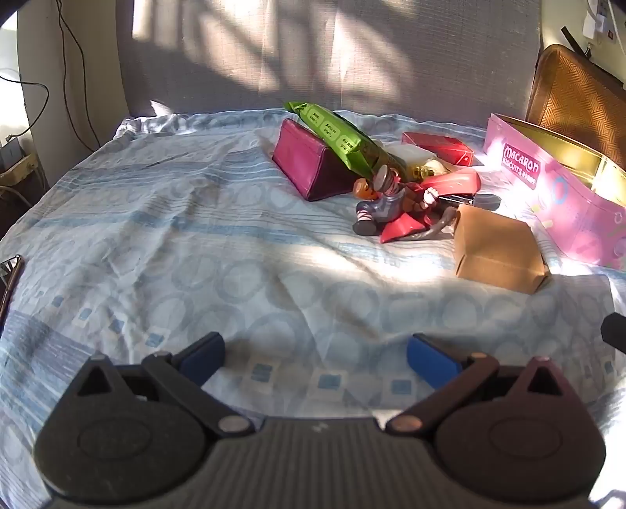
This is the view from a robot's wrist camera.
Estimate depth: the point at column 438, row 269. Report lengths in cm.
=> 18.9 cm
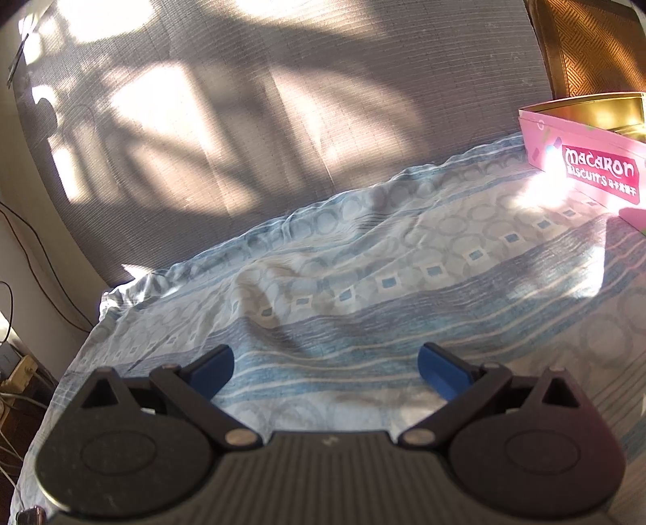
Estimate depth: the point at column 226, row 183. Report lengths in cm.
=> 35.9 cm
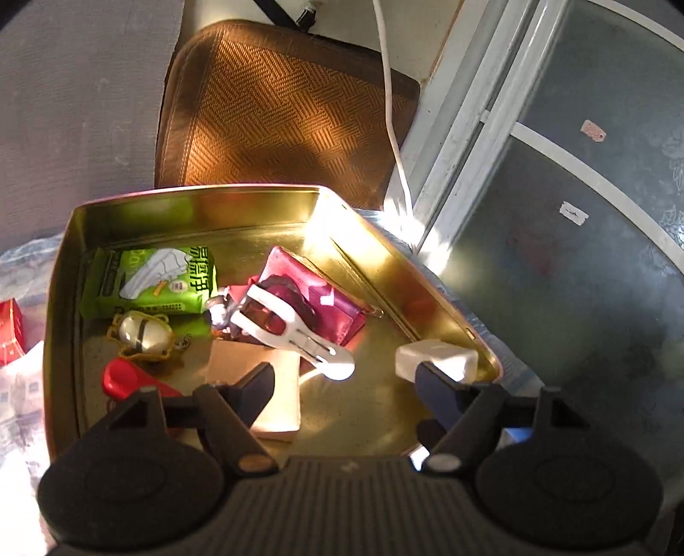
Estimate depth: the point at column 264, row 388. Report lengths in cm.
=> 12.4 cm
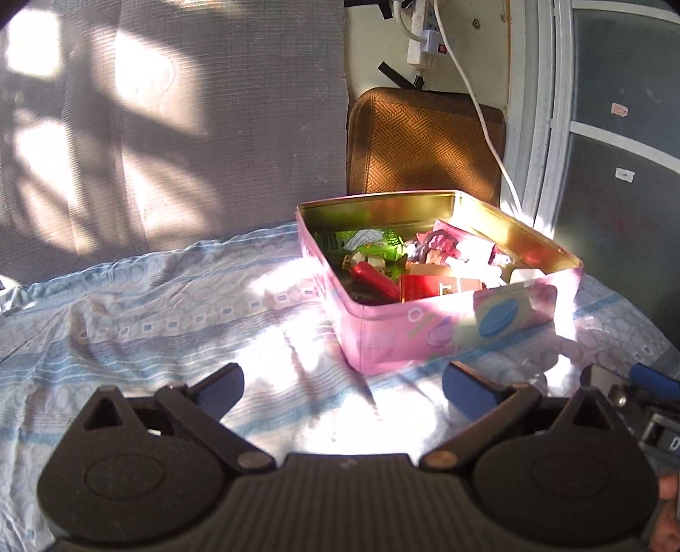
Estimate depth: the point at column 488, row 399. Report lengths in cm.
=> 9.7 cm
